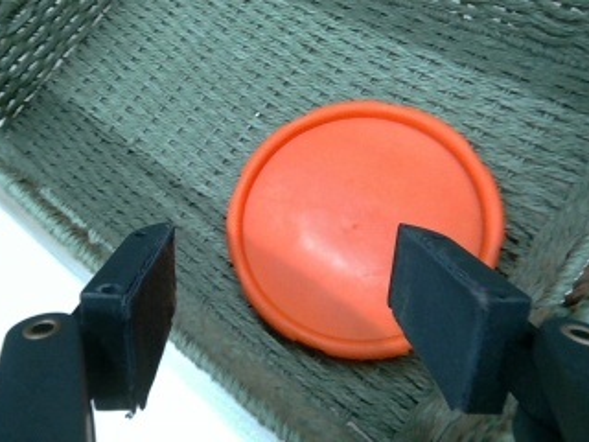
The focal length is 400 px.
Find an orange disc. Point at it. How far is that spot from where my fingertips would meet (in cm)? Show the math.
Where the fingertips would meet: at (276, 244), depth ≈ 11.2 cm
Orange disc: at (365, 221), depth ≈ 22.9 cm
Ahead = object depth − fingertip depth = 22.9 − 11.2 = 11.7 cm
Right of the fingertips ≈ 6.1 cm
Down from the fingertips ≈ -0.6 cm
Distance = √(ahead² + right² + down²) = √(11.7² + 6.1² + (-0.6)²) = 13.2 cm
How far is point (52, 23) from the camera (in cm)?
32.3
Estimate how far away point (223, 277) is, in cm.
25.9
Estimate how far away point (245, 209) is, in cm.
24.9
